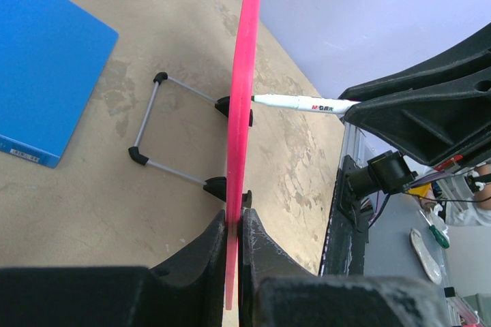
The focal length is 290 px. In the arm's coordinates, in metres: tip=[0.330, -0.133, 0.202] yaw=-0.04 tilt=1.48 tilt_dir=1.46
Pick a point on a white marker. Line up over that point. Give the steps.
White marker: at (297, 102)
Where the gripper would land: (108, 286)
Offset right in the image ~ 0.028 m
Offset up in the image ~ 0.085 m
Image right, in the arm's axes = (cos(yaw), sin(yaw)) = (cos(-0.04), sin(-0.04)) = (0.999, -0.040)
Image up, in the arm's axes = (-sin(yaw), cos(yaw)) = (0.040, 0.999)
Move = offset right * image right + offset up * image up = 0.028 * (0.999, -0.040) + 0.085 * (0.040, 0.999) = (0.031, 0.084) m
Goal = tip + move = (0.330, -0.133) + (0.031, 0.084) = (0.361, -0.049) m
Distance to move = sqrt(0.031**2 + 0.084**2) = 0.090 m
Lined up to begin with (within 0.02 m)? 0.090 >= 0.02, so no
